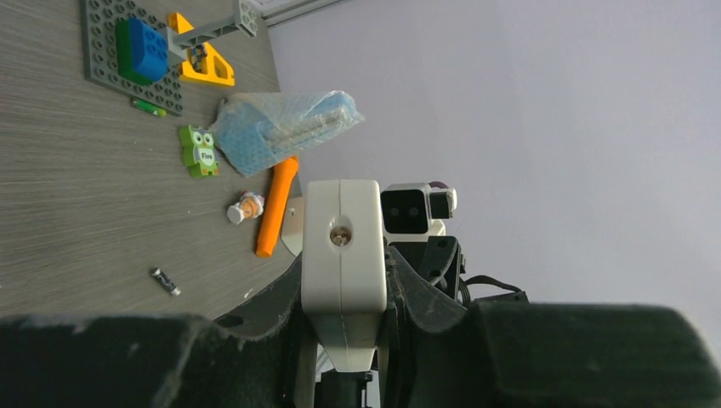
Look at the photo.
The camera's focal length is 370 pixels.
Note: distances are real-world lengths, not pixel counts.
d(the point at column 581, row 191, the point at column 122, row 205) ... 31.2 in.
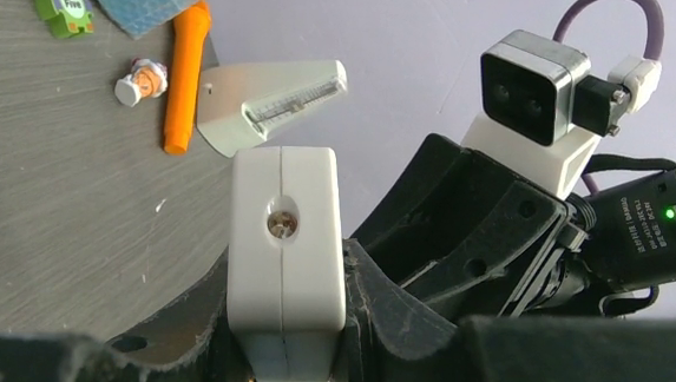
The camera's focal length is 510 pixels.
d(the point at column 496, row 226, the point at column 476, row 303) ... 1.4 in.
